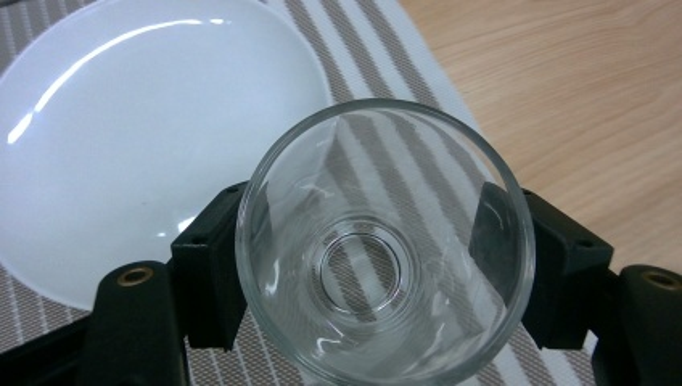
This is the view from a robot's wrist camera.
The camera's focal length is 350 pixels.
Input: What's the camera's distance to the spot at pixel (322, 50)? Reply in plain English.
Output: From the look of it, the spot at pixel (322, 50) is 22.9 centimetres from the camera.
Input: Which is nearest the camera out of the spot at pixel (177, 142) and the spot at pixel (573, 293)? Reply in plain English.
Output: In the comparison between the spot at pixel (177, 142) and the spot at pixel (573, 293), the closer to the camera is the spot at pixel (573, 293).
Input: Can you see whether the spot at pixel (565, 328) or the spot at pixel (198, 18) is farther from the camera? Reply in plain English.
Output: Between the spot at pixel (565, 328) and the spot at pixel (198, 18), the object deeper in the scene is the spot at pixel (198, 18).
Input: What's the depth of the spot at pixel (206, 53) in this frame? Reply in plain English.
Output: In this image, the depth of the spot at pixel (206, 53) is roughly 22.3 centimetres.
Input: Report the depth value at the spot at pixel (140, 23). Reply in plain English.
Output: The camera sees the spot at pixel (140, 23) at a depth of 22.7 centimetres.
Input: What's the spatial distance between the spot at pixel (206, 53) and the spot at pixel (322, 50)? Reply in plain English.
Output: Taking depth into account, the spot at pixel (206, 53) and the spot at pixel (322, 50) are 7.4 centimetres apart.
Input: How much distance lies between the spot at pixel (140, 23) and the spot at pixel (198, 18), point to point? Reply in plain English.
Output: The vector from the spot at pixel (140, 23) to the spot at pixel (198, 18) has a length of 3.9 centimetres.
